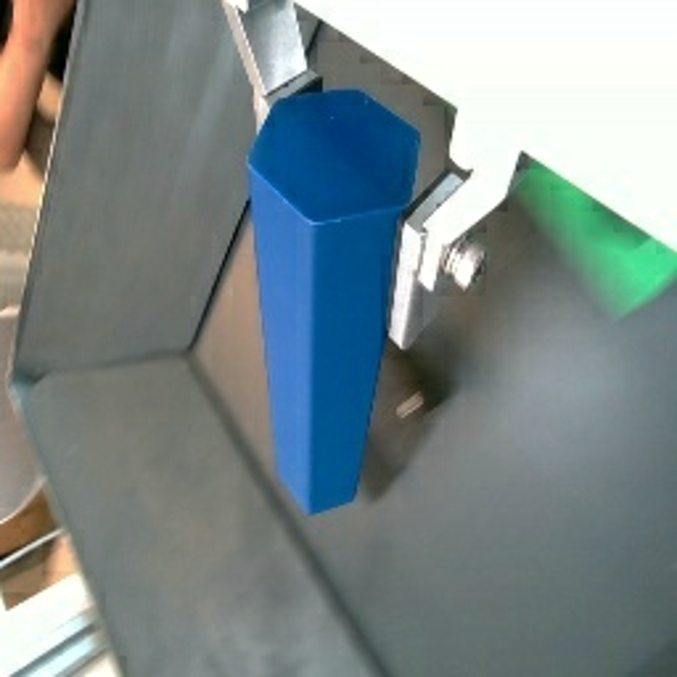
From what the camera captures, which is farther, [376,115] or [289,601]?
[289,601]

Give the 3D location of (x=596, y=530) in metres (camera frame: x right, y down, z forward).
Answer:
(0.207, 0.112, 0.318)

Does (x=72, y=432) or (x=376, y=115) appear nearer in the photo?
(x=376, y=115)

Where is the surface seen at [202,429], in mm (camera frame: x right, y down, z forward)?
(-166, 88, 531)

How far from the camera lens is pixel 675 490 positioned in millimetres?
290

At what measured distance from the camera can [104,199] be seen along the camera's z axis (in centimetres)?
48.5

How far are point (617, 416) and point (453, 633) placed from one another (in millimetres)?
208

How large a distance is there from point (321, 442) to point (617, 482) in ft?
0.870

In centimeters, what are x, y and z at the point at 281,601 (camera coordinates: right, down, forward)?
(-5.4, 21.8, 45.3)

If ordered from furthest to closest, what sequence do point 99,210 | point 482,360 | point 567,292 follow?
1. point 99,210
2. point 482,360
3. point 567,292

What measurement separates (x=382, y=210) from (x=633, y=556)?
0.327 metres

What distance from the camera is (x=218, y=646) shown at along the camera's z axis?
43.8 centimetres

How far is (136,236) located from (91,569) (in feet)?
0.980

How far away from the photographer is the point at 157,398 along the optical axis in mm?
551

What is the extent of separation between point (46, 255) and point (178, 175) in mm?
190

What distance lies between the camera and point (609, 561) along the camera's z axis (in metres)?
0.314

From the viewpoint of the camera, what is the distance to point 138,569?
469mm

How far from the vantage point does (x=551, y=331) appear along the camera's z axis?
0.328 m

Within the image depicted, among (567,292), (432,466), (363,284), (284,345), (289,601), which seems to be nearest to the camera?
(363,284)

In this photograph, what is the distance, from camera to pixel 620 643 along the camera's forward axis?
0.313 m

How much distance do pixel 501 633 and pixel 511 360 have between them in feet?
0.599

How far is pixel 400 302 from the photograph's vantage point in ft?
0.397

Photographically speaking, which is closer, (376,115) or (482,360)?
(376,115)
